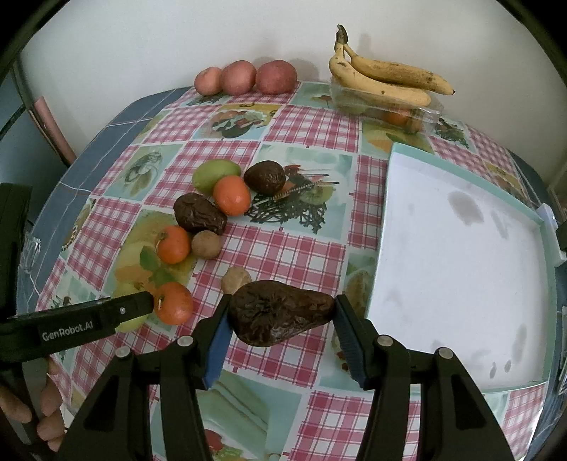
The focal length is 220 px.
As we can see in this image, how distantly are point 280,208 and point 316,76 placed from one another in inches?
14.29

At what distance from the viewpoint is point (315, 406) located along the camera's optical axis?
129mm

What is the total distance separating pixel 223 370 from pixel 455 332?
7.91 inches

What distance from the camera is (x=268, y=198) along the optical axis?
0.727 feet

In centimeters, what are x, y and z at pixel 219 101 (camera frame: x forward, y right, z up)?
(35.2, -12.5, 28.2)

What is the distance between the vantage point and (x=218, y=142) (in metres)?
0.273

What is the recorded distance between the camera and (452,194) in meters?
0.196

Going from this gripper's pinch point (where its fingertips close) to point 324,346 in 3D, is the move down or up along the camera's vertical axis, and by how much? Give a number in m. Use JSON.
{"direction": "down", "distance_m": 0.042}

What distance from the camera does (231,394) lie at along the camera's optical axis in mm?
136

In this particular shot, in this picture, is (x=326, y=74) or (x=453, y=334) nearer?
(x=453, y=334)

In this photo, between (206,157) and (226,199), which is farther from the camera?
(206,157)

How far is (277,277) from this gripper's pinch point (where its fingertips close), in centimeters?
5.2

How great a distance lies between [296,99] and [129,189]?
314 millimetres

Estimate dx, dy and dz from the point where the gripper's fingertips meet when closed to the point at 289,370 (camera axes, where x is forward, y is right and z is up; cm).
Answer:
(1.5, 0.4, -5.9)

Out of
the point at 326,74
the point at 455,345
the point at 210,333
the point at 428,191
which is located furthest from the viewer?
the point at 326,74

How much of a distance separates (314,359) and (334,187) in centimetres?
16.6

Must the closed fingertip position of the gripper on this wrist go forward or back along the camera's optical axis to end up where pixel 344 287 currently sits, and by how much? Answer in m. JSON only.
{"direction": "forward", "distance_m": 0.042}

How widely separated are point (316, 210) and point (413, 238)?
0.098m

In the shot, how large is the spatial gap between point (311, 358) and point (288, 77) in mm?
421

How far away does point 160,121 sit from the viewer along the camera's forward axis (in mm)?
338

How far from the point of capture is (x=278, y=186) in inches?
8.09

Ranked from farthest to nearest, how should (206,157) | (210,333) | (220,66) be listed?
1. (220,66)
2. (206,157)
3. (210,333)

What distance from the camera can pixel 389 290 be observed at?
160 millimetres

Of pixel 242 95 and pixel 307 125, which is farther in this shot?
pixel 242 95

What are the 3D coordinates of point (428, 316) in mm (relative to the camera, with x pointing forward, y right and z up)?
(146, 124, -61)

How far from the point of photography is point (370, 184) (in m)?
0.218

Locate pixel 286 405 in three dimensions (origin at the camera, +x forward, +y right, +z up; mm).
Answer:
(131, 3, -121)
